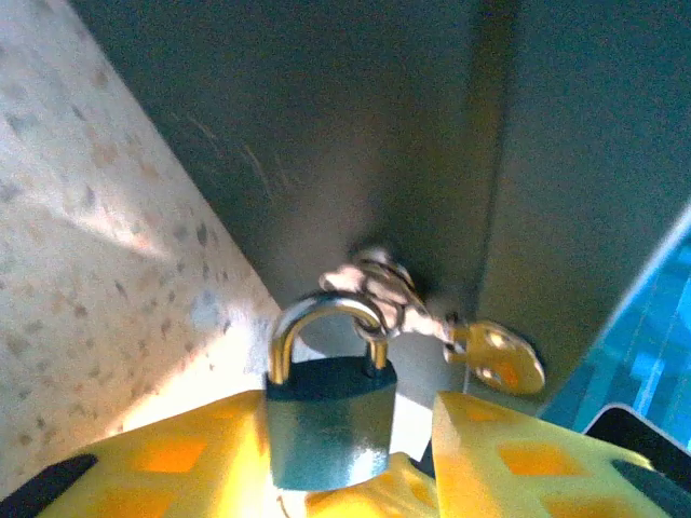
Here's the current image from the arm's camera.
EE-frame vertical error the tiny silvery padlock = 1cm up
